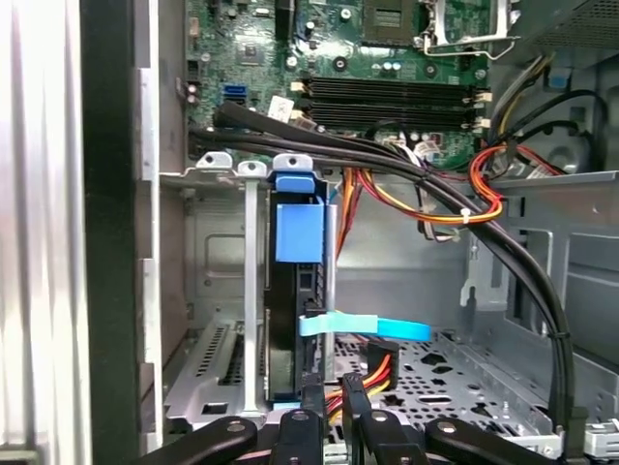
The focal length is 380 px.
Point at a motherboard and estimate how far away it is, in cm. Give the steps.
Pixel: (342, 67)
Opposite edges: (186, 49), (477, 89)
Size in the image = √((477 - 186)² + (89 - 49)²) = 294 px
Real size ≈ 23.2 cm
Depth = focal length × real size / size in the image = 380 × 23.2 / 294 = 30.0 cm
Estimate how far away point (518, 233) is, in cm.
27.7
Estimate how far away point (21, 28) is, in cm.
29.6
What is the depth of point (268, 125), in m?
0.24
